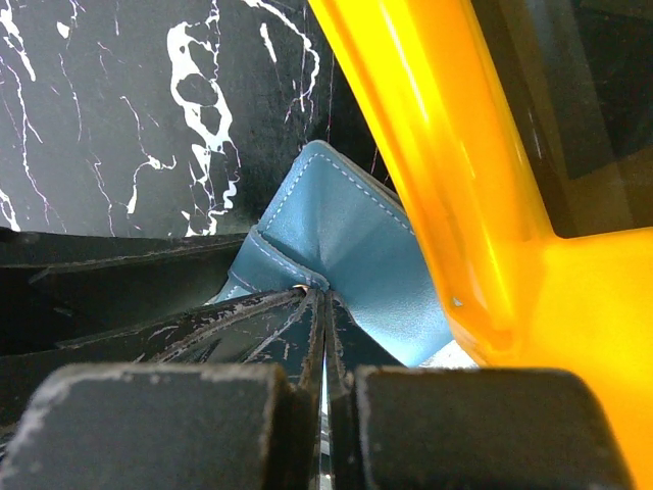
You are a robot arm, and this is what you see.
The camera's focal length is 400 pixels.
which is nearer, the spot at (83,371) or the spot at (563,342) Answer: the spot at (83,371)
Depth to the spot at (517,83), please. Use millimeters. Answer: 98 mm
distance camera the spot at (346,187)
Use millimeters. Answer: 123 mm
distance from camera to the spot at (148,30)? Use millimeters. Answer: 138 mm
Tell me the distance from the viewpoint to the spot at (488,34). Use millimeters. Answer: 95 mm
